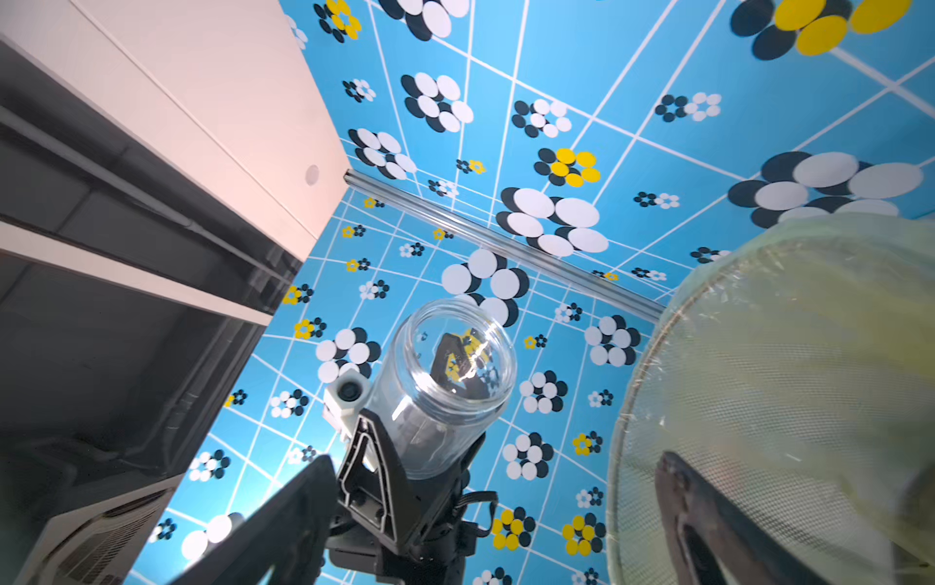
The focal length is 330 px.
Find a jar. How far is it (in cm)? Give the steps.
Position in the image: (443, 384)
Edge pixels: (391, 342), (485, 430)
Span in the image = sqrt((485 - 391)^2 + (430 - 342)^2) = 129 px
True span: about 7.5 cm
Depth = focal length * true span / span in the image = 330 * 7.5 / 129 = 19.2 cm
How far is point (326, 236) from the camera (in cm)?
89.1
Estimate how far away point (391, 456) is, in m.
0.200
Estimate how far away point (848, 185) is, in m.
0.399
